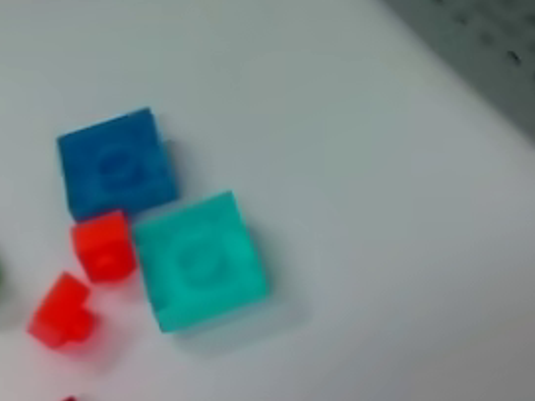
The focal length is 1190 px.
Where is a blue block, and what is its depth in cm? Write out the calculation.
Position in the image: (117, 168)
Endpoints: (66, 185), (165, 153)
Apparent span = √((165 − 66)² + (185 − 153)²) = 104 px
True span ≈ 3.1 cm
Depth = focal length × true span ÷ apparent span = 1190 × 3.1 ÷ 104 = 35.5 cm
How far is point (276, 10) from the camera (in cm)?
40.1
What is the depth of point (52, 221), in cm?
36.2
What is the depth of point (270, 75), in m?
0.380
